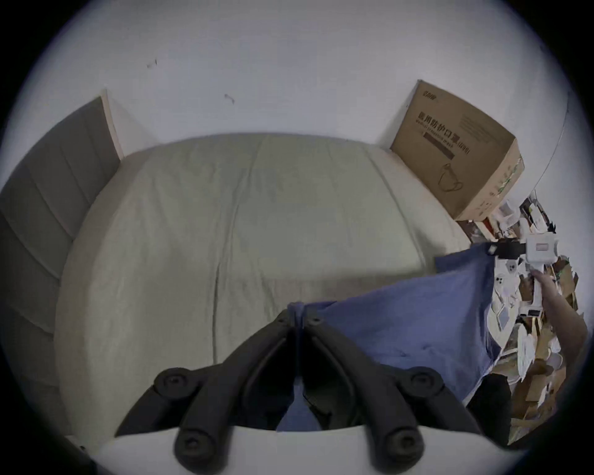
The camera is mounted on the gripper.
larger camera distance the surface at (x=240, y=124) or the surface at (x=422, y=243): The surface at (x=240, y=124).
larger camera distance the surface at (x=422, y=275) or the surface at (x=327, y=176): The surface at (x=327, y=176).
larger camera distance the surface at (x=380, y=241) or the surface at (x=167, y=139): The surface at (x=167, y=139).
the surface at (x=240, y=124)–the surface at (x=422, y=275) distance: 87.7 cm.
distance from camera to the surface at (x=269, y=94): 57.1 cm.
